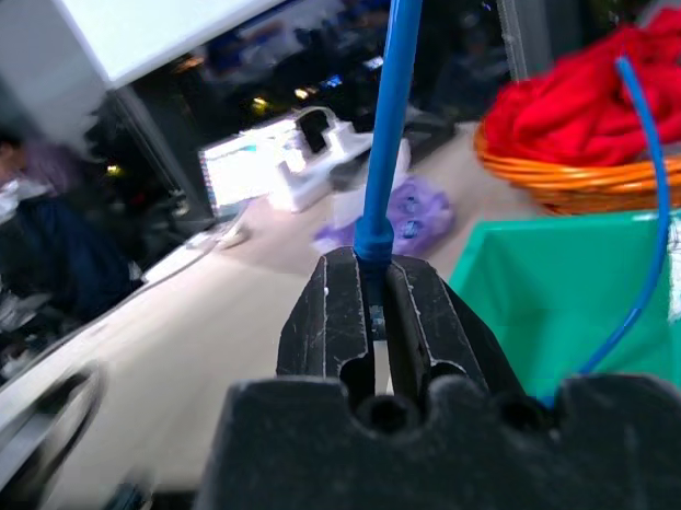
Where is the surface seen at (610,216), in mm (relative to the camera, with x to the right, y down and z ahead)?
(154, -22, 250)

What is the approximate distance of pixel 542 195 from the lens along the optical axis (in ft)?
1.107

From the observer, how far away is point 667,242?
0.750ft

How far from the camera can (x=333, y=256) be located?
93mm

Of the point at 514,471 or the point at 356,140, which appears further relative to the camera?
the point at 356,140

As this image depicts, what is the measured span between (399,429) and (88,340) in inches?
26.84

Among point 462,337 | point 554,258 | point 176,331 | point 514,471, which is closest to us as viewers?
point 514,471

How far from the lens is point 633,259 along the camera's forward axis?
24.5cm

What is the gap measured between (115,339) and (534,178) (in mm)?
546

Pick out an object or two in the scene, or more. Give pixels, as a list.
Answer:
- blue cord (390, 125)

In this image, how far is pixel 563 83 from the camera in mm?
339

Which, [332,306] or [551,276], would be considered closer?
[332,306]

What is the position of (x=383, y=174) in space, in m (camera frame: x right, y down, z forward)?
(0.008, -0.016, 0.086)

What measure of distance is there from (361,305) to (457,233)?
1.257ft

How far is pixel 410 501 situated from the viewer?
0.045m

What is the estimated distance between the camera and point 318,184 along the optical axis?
691 mm

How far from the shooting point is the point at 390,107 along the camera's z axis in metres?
0.079

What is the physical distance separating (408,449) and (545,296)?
0.261 metres
